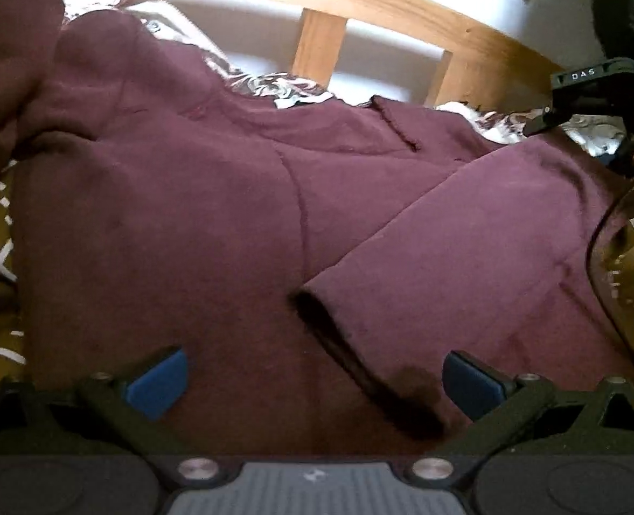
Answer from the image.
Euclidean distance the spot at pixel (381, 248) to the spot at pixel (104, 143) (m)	0.152
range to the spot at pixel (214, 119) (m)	0.267
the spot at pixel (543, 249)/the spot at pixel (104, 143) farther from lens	spot at pixel (543, 249)
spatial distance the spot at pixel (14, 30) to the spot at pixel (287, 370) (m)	0.189
